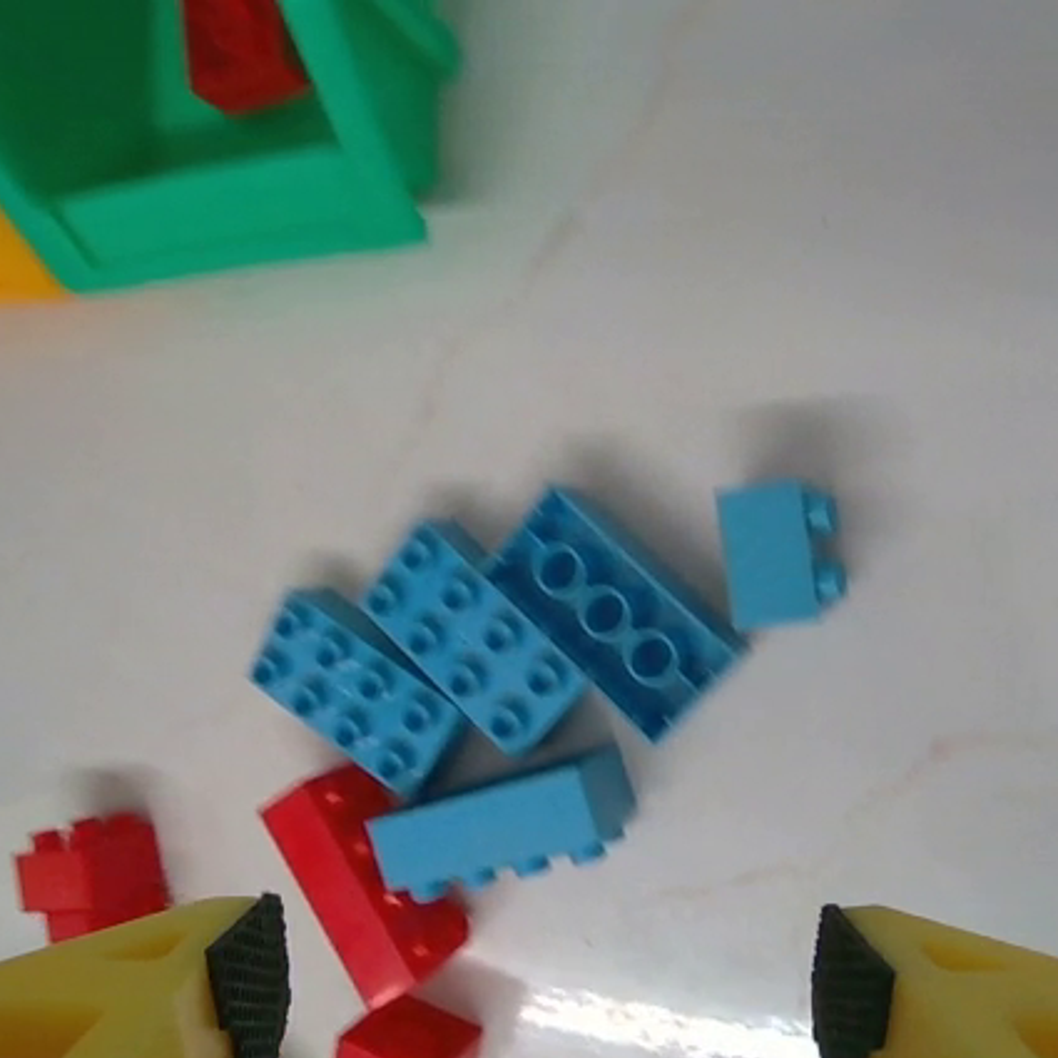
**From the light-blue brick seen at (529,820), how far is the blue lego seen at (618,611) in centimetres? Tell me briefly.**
Looks like 5.7 centimetres.

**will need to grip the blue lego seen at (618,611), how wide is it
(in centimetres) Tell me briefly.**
It's about 3.2 centimetres across.

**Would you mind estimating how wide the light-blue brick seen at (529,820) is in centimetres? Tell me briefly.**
2.4 centimetres

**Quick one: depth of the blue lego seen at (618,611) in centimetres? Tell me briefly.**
I'd estimate 24.5 centimetres.

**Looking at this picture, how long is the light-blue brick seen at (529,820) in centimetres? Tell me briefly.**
Approximately 7.0 centimetres.

